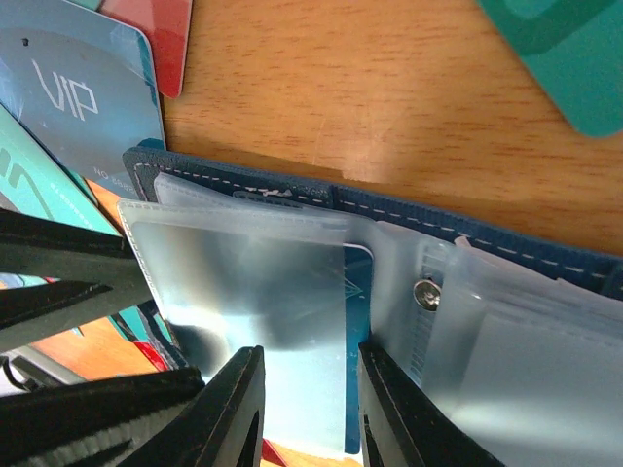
pixel 42,222 compared to pixel 413,53, nearer - pixel 413,53
lens-to-pixel 121,404 distance - 67 mm
camera distance pixel 276,433 minus pixel 199,133 - 49 mm
true distance pixel 121,404 to pixel 531,415 - 69 mm
spatial distance pixel 71,17 to pixel 42,222 - 44 mm
estimated depth of pixel 531,415 - 61 mm
measured depth of pixel 71,17 - 80 mm
